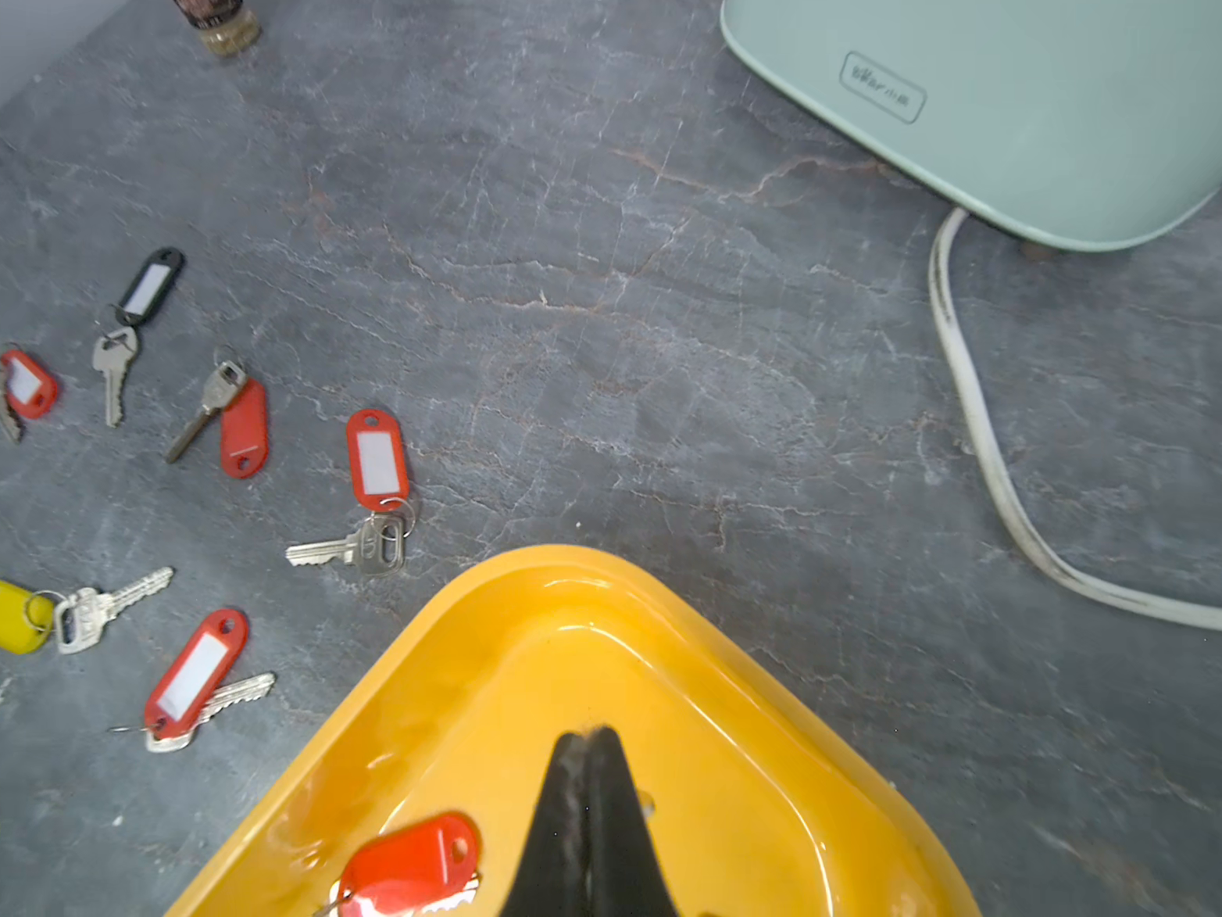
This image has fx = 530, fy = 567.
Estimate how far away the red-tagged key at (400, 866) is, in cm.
18.7
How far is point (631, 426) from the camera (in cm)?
23.3
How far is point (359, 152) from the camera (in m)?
0.309
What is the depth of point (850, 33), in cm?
22.4
